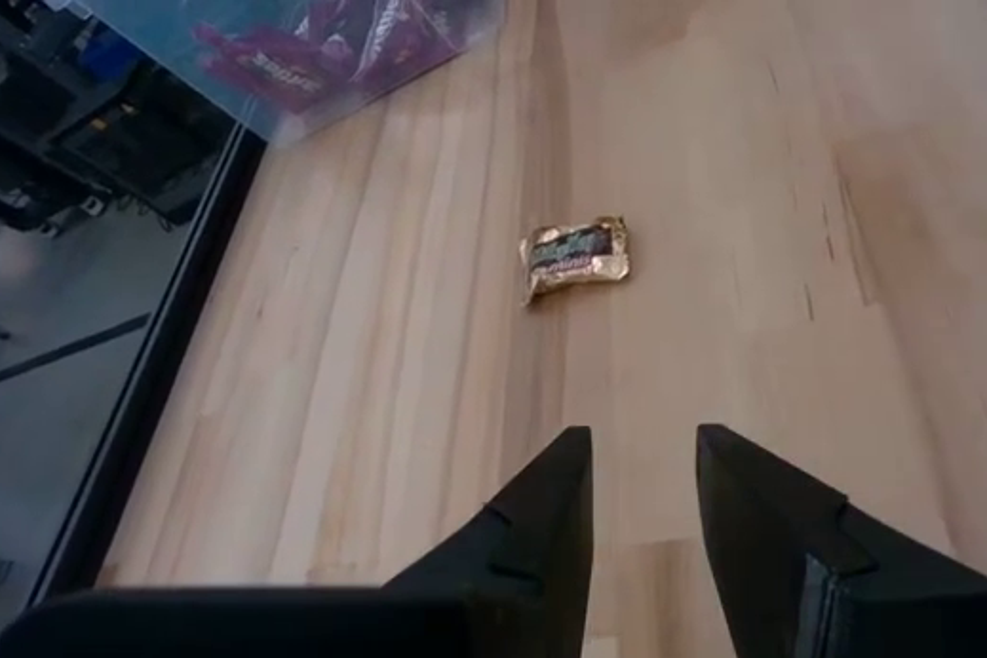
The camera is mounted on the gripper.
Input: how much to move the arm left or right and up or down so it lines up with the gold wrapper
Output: left 0.5 in / up 0.2 in
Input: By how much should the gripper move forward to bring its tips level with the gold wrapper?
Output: around 6.0 in
